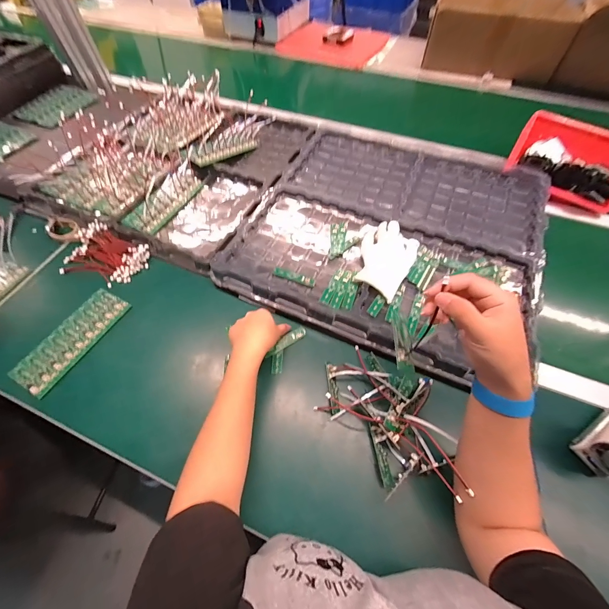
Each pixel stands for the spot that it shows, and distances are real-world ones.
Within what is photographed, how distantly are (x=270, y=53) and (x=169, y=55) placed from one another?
86.8 centimetres

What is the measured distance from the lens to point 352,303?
50.7 centimetres

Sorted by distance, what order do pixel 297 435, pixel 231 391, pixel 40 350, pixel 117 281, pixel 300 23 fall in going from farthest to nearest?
pixel 300 23 > pixel 117 281 > pixel 40 350 > pixel 297 435 > pixel 231 391

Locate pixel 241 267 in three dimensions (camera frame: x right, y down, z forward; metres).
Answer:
(-0.122, -0.072, 0.560)

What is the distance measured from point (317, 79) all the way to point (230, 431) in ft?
5.159

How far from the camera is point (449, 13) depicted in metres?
0.927

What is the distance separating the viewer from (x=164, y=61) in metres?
1.660

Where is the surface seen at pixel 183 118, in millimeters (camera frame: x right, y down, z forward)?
(-341, -522, 807)

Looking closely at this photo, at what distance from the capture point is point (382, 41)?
116.1 cm

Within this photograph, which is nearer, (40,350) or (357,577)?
(357,577)

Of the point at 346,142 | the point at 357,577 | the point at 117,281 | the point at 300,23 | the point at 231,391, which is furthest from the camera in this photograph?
the point at 300,23

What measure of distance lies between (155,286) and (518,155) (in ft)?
2.962

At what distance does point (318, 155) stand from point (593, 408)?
74.7 centimetres

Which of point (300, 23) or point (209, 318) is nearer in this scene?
point (209, 318)

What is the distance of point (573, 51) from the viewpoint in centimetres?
93.6

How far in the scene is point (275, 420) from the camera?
17.89 inches

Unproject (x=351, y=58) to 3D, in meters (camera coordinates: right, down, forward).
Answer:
(0.189, -0.992, 1.157)

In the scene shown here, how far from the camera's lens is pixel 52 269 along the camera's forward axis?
0.621 metres

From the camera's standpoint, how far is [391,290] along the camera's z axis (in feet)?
1.687

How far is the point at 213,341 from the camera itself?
1.857ft

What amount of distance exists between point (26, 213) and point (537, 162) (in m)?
1.218

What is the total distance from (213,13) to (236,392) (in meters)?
1.575

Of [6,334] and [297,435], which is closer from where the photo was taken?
[297,435]
